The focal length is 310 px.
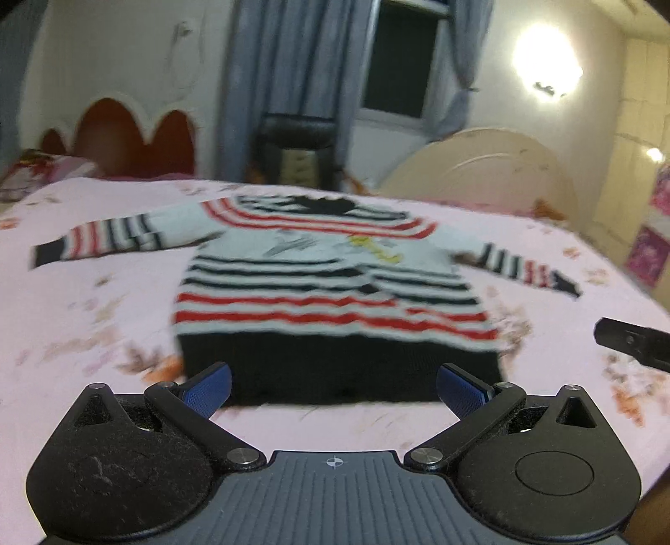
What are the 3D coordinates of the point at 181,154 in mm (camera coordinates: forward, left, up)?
(1674, 975, 864)

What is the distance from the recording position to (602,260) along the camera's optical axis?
76.0 centimetres

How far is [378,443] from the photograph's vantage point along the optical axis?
0.807ft

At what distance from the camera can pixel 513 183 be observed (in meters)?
2.080

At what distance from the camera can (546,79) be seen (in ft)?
5.266

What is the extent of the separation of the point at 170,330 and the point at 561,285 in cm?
73.5

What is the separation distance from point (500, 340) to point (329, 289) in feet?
0.821

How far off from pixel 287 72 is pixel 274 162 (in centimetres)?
59.0

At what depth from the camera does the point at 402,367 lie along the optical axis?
323mm

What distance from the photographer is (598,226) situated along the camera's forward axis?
2.246m

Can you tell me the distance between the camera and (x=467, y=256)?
1.956 feet

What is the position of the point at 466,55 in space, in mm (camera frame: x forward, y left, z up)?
(1485, -858, 1545)

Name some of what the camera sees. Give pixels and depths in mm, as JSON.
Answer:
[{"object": "pink floral bedsheet", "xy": [84, 315], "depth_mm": 302}, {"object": "small striped sweater", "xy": [331, 289], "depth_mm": 424}, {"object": "dark chair", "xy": [297, 151], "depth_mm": 1597}]

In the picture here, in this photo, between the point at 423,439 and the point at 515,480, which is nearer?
the point at 515,480

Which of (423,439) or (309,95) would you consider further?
(309,95)

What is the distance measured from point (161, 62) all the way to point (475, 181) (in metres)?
2.336

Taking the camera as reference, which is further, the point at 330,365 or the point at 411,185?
the point at 411,185

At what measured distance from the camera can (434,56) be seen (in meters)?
1.635
